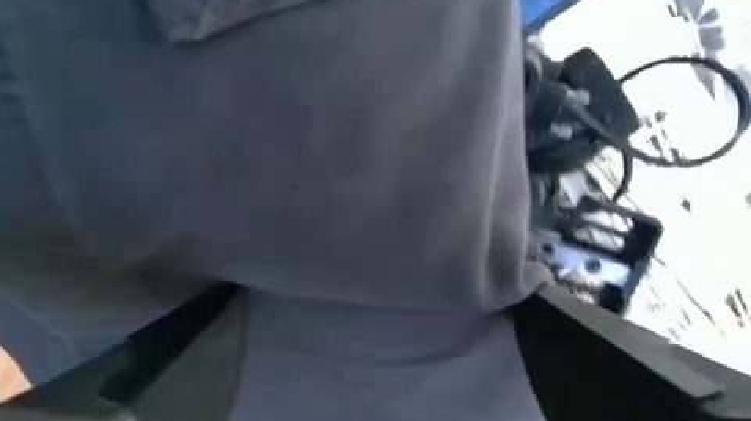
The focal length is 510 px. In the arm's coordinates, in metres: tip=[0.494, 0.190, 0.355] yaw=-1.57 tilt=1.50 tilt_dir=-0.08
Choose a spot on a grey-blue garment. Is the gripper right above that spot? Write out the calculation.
Grey-blue garment: at (148, 112)
Spot straight below the gripper: below the picture
Error right in the picture ≈ -0.059 m
Error up in the picture ≈ -0.008 m (as if seen from straight overhead; perspective puts the point's pixel above the landing spot)
Picture right, in the arm's axes = (cos(yaw), sin(yaw)) = (cos(-1.57), sin(-1.57)) = (0.001, -1.000)
Picture up, in the arm's axes = (-sin(yaw), cos(yaw)) = (1.000, 0.001)
Move = error right · picture right + error up · picture up = -0.059 · (0.001, -1.000) + (-0.008) · (1.000, 0.001) = (-0.008, 0.059) m
Goal = tip + move = (0.494, 0.190) + (-0.008, 0.059) = (0.486, 0.249) m
Length of the move = √((-0.008)² + 0.059²) = 0.060 m
Lined up (within 0.02 m)? 0.060 ≥ 0.02, so no
